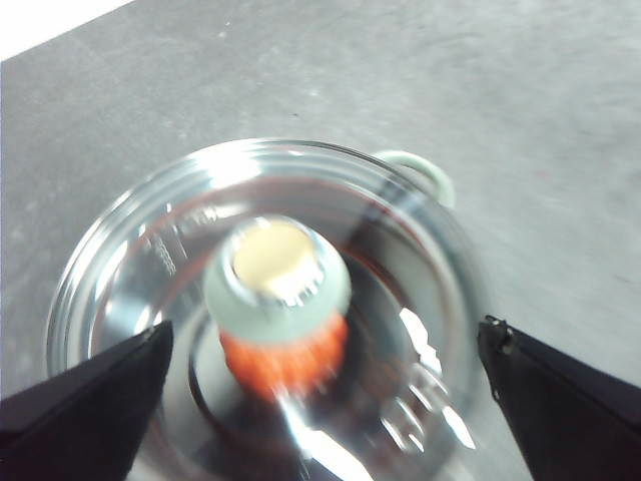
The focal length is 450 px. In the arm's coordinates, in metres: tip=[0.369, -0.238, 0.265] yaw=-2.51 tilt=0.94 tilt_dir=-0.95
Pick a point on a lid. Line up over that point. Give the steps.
Lid: pixel (377, 396)
Spot straight below the gripper: (321, 461)
Error right in the picture ≈ 0.039 m
Error up in the picture ≈ 0.036 m
Picture right, in the arm's axes = (cos(yaw), sin(yaw)) = (cos(-2.51), sin(-2.51)) = (-0.807, -0.590)
Picture up, in the arm's axes = (-sin(yaw), cos(yaw)) = (0.590, -0.807)
Move = error right × picture right + error up × picture up = 0.039 × (-0.807, -0.590) + 0.036 × (0.590, -0.807) = (-0.010, -0.052) m
New position = tip + move = (0.369, -0.238) + (-0.010, -0.052) = (0.359, -0.290) m
Distance to move = √((-0.010)² + (-0.052)²) = 0.053 m
Lined up to begin with (within 0.02 m)? 0.053 ≥ 0.02, so no
